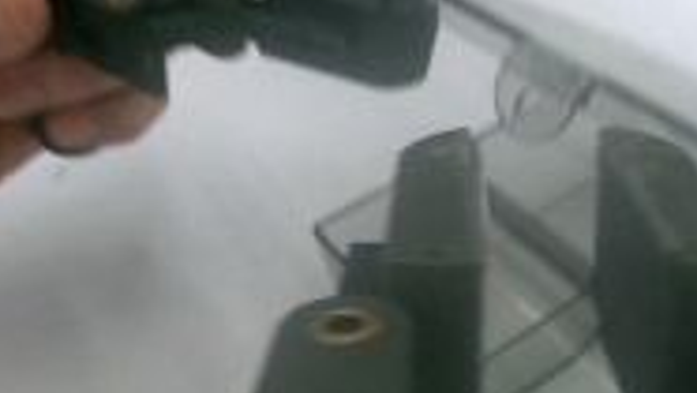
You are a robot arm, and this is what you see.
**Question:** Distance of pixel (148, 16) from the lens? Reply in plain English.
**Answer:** About 18.1 cm from the camera.

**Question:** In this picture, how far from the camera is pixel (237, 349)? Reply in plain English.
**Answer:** 28.1 cm.

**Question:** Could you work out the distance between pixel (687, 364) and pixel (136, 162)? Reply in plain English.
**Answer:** Best guess: 33.5 cm.

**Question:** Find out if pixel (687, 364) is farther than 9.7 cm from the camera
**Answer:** Nope

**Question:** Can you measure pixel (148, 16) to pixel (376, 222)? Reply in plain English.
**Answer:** roughly 9.8 cm

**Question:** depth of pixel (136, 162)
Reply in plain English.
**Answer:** Depth: 38.1 cm.

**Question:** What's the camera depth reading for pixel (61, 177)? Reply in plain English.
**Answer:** It's 38.7 cm away.

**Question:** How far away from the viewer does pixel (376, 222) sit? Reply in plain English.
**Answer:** Pixel (376, 222) sits about 25.0 cm away.

